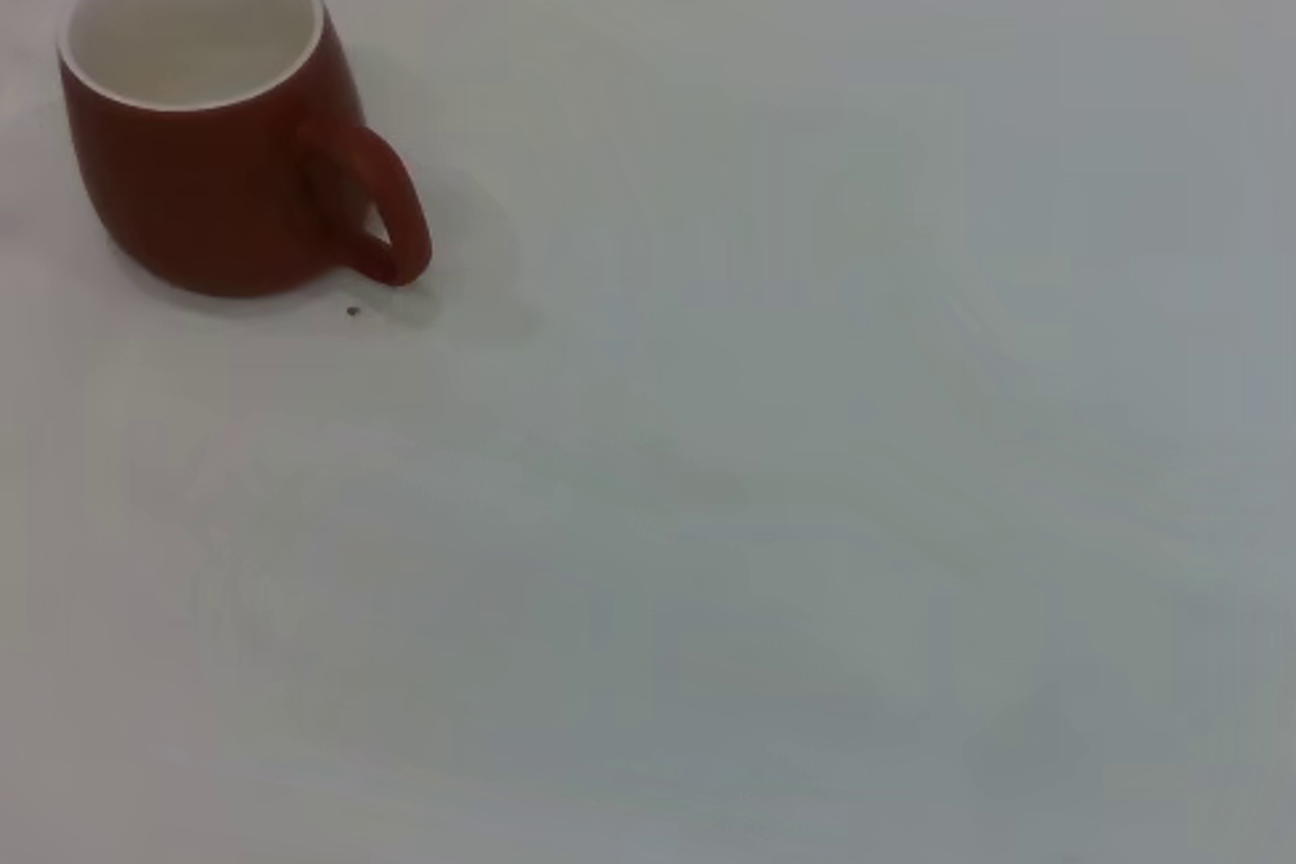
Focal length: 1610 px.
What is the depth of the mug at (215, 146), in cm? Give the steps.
True size: about 9.4 cm
Opposite edges: (93, 206), (350, 81)
Size in pixels = sqrt((350 - 93)^2 + (206 - 81)^2) = 286 px
Depth = focal length * true size / size in pixels = 1610 * 9.4 / 286 = 52.9 cm
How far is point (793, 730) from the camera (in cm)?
50.4
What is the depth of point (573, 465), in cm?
54.6
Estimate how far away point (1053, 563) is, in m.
0.543
